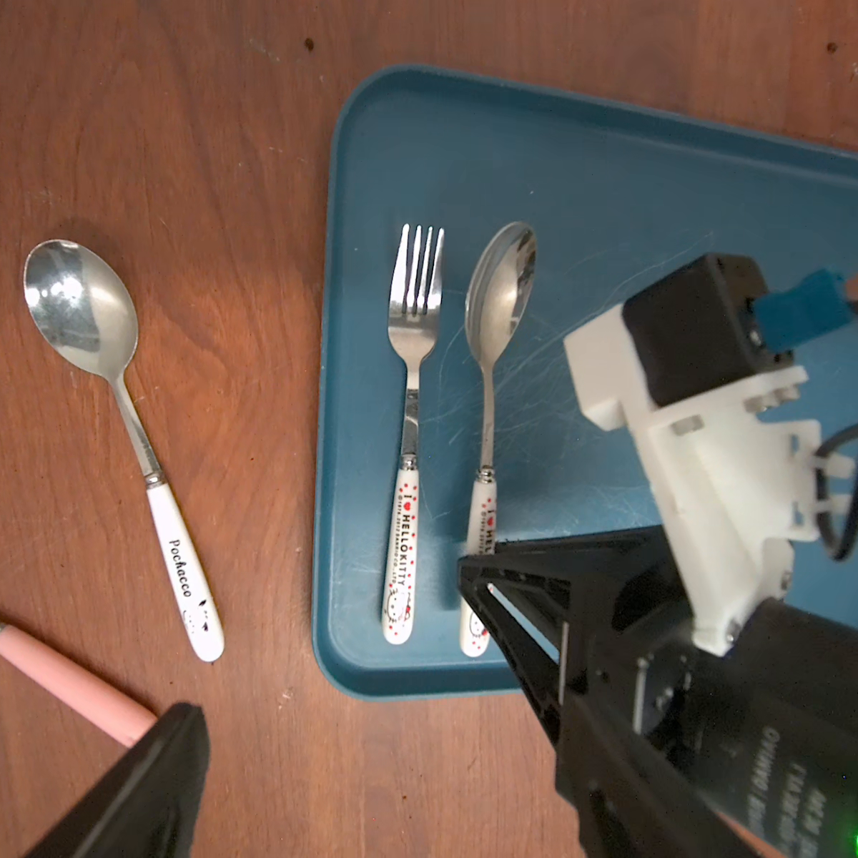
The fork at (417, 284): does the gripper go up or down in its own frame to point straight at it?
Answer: In the gripper's frame, pointing straight at the fork at (417, 284) requires the gripper to move up.
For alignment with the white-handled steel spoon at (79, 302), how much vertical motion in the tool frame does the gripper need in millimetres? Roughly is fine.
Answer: In the end effector frame, the vertical misalignment between the approach axis and the white-handled steel spoon at (79, 302) is 48 mm up.
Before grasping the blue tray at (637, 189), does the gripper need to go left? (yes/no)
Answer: No.
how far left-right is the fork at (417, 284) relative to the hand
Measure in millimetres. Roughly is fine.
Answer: Measured sideways from the fingers, the position of the fork at (417, 284) is 10 mm right.
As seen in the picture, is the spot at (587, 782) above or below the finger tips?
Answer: The spot at (587, 782) appears below the finger tips in the picture.
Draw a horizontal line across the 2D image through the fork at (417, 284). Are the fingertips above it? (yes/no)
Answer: No.
